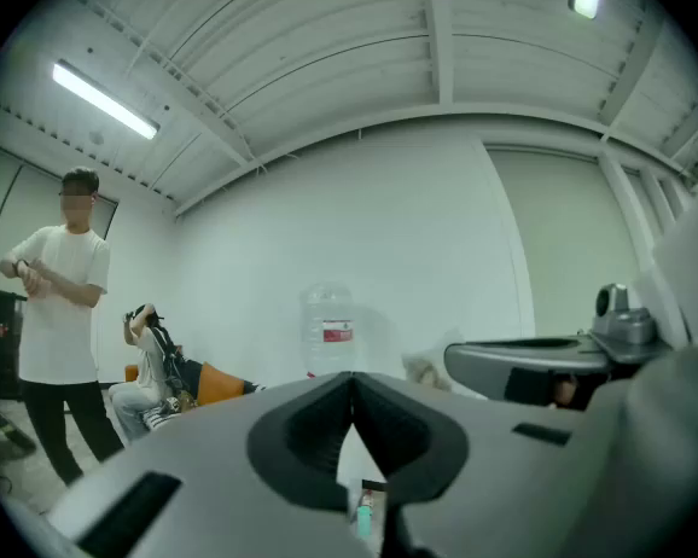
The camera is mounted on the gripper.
**Question:** Say which is nearer to the lens: the surface at (x=480, y=360) or the surface at (x=301, y=286).
**Answer:** The surface at (x=480, y=360)

**Question:** Work out how far the surface at (x=355, y=289) is from the camera's viewpoint. Answer in centimetres.
**Answer:** 106.9 cm

**Question:** What is the true 3D distance from the surface at (x=436, y=132) to the surface at (x=230, y=170)? Answer in centimetres.
**Answer:** 201.7 cm

**Question:** In terms of distance from the camera, by what margin does the surface at (x=244, y=140) exceed the surface at (x=436, y=132)? Answer in centimetres.
**Answer:** 21.1 cm

**Question:** Find the distance between the surface at (x=230, y=170) and the camera. Answer in centimetres.
**Answer:** 162.2 cm

